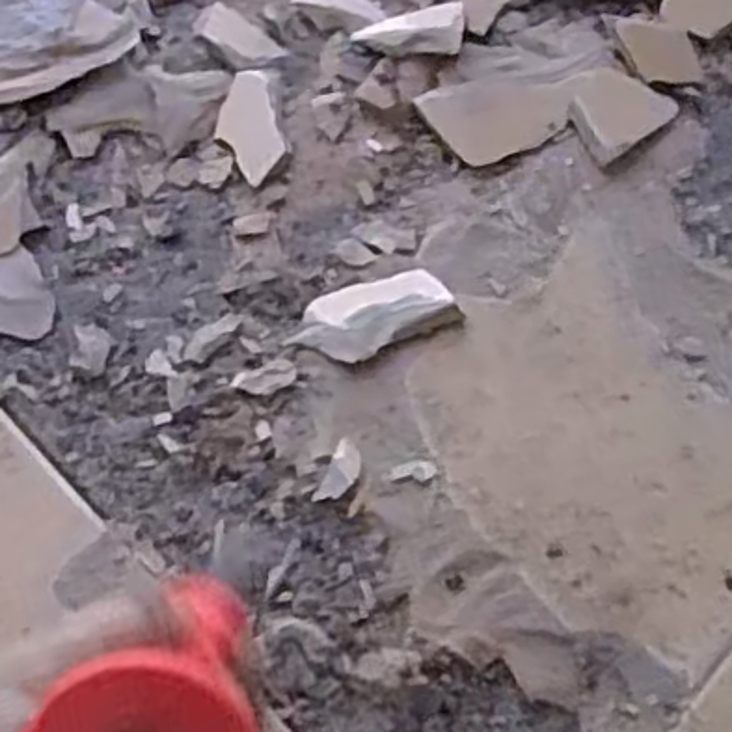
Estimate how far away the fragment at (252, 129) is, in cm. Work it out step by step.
Edge pixels: (235, 73), (262, 185)
Actual size ≈ 7.3 cm
Apparent size = √((262 − 235)² + (185 − 73)²) = 115 px
Focal length ≈ 1080 px
Depth = focal length × actual size ÷ apparent size = 1080 × 7.3 ÷ 115 = 68.6 cm
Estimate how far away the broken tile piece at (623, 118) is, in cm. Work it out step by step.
Edge pixels: (590, 155), (671, 97)
Actual size ≈ 6.3 cm
Apparent size = √((671 − 590)² + (155 − 97)²) = 100 px
Depth = focal length × actual size ÷ apparent size = 1080 × 6.3 ÷ 100 = 68.0 cm
